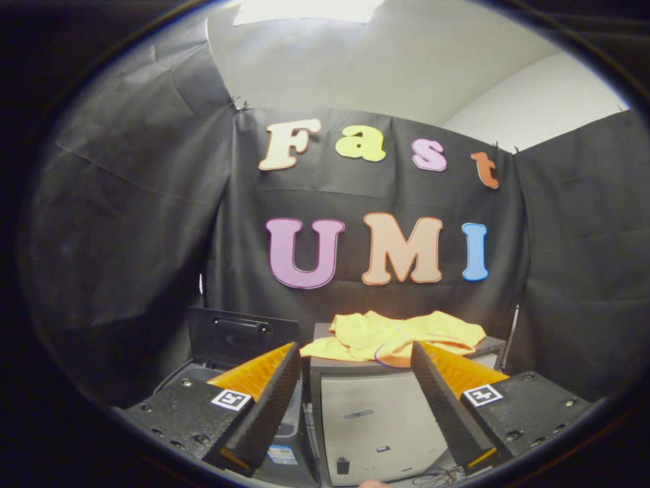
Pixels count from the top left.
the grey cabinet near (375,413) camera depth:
0.264 metres.
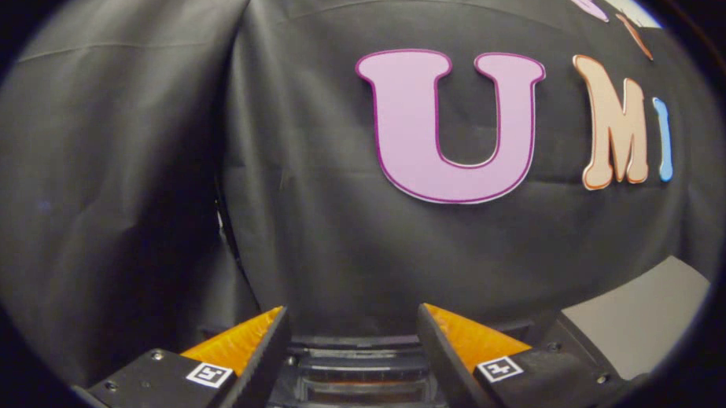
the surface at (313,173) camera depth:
0.427 metres.
